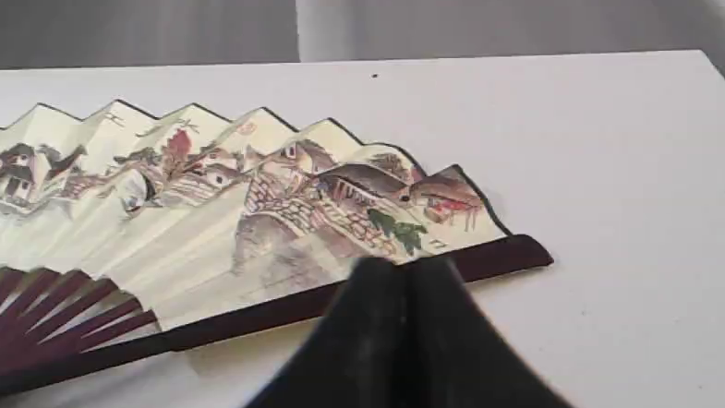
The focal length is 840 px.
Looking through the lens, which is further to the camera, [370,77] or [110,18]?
[110,18]

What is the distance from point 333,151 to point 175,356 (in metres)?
0.182

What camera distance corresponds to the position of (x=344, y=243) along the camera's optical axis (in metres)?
0.461

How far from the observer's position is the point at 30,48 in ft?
4.841

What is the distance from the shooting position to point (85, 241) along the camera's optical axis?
482mm

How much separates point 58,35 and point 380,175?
43.83 inches

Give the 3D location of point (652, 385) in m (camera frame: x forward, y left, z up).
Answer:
(0.382, -0.130, -0.080)

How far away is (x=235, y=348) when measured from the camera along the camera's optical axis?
42.2 cm

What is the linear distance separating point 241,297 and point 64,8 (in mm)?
1159

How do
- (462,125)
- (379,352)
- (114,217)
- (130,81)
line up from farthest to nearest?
(130,81)
(462,125)
(114,217)
(379,352)

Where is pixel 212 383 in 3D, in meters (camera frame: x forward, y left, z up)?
(0.404, 0.069, -0.082)

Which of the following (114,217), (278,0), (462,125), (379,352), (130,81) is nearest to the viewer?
(379,352)

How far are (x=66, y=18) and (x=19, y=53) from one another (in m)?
0.113

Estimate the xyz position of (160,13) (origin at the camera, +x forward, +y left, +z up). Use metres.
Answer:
(1.420, 0.343, 0.324)

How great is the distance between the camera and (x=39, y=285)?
1.462ft

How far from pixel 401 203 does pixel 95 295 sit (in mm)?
173

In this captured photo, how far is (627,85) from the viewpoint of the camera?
2.064 ft

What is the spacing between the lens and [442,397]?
3.14 inches

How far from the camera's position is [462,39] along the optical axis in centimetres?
143.8

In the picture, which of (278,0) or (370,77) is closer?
(370,77)

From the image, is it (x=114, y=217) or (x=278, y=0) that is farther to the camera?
(x=278, y=0)

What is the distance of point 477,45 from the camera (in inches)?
56.94

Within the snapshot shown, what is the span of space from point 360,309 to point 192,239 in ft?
1.269
